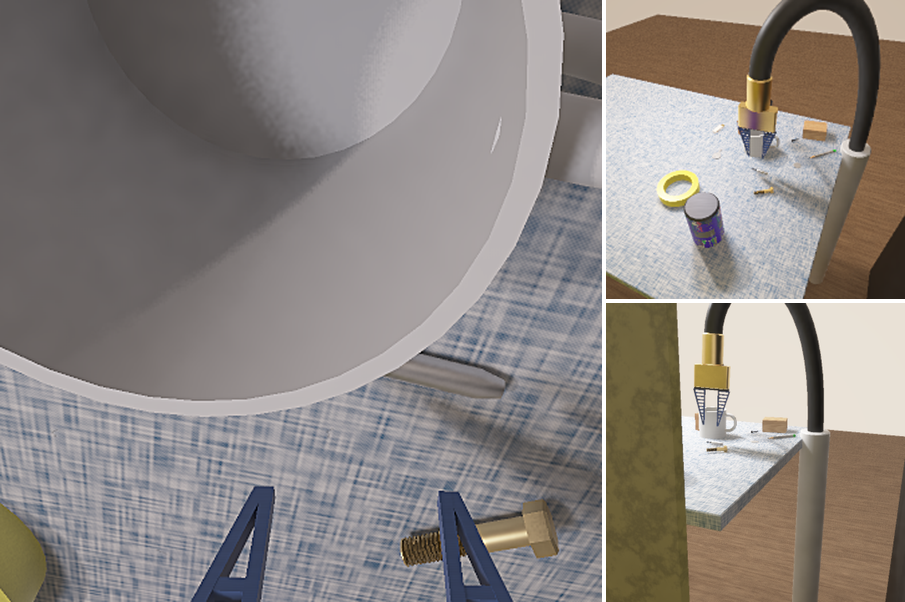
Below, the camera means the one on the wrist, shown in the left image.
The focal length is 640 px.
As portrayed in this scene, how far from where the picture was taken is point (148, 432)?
21.9 cm

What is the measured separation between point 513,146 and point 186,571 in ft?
0.83

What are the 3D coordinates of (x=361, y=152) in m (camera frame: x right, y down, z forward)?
(0.013, -0.032, 0.138)

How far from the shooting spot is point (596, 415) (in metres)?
0.19

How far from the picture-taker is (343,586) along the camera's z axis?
262 millimetres

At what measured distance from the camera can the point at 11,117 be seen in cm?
10.6

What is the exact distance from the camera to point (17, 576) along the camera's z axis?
0.838ft

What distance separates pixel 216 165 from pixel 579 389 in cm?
12.2

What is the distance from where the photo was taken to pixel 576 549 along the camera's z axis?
0.747ft

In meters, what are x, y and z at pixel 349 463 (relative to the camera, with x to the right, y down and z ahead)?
(0.016, 0.055, 0.215)

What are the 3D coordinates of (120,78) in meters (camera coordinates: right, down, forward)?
(-0.039, -0.048, 0.139)

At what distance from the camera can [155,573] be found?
273mm

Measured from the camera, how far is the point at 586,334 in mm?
171

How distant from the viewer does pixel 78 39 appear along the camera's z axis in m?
0.13
